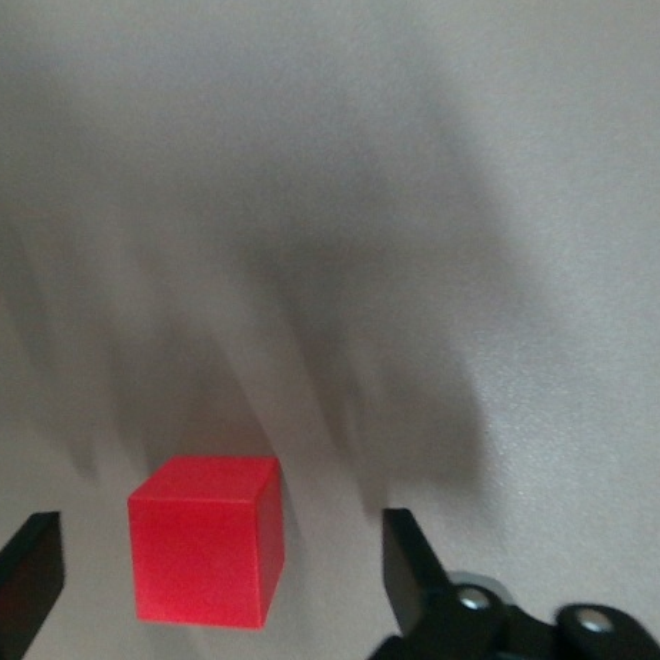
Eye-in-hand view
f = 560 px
Prompt: Lateral offset, tool tip to the red cube?
Response: 0.1 in to the left.

